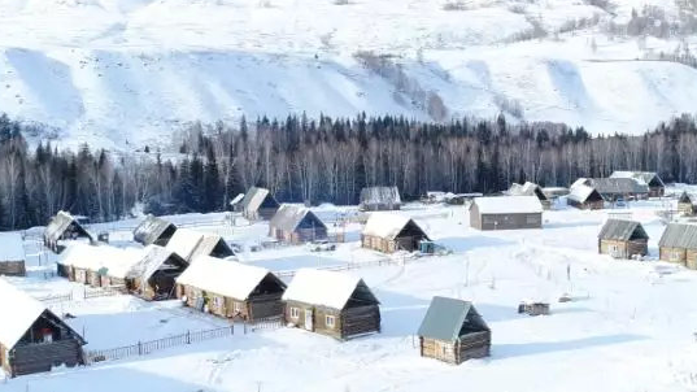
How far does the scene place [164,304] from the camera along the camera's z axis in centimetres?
5088

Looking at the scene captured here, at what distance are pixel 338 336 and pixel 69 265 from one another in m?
27.4

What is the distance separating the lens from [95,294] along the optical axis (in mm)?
54810

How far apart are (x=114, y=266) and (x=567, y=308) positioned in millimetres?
30666

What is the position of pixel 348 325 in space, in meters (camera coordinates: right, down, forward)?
(0.08, 6.80, 41.22)

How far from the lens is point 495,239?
243ft

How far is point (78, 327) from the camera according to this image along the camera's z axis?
44.4 meters

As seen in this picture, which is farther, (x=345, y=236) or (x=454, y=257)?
(x=345, y=236)

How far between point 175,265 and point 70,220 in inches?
1041

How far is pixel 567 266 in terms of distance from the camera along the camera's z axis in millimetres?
57976

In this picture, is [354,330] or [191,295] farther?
[191,295]

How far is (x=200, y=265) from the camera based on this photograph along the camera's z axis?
49.9 m

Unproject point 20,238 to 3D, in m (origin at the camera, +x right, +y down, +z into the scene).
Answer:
(-25.19, 3.32, 64.27)

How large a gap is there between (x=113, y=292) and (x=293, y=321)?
16483mm

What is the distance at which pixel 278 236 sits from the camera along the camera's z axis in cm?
7634

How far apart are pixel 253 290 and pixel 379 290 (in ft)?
34.9

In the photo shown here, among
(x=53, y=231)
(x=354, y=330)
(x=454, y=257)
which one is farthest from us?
(x=53, y=231)

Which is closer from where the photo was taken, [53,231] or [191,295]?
[191,295]

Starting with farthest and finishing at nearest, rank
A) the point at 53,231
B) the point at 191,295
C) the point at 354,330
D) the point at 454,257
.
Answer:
the point at 53,231
the point at 454,257
the point at 191,295
the point at 354,330

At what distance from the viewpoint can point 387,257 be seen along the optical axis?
6517 centimetres

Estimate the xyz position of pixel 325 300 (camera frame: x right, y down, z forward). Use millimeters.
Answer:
(-1150, 5576, 41897)

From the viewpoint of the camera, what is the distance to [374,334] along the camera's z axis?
4189 cm

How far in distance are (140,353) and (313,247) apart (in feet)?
107
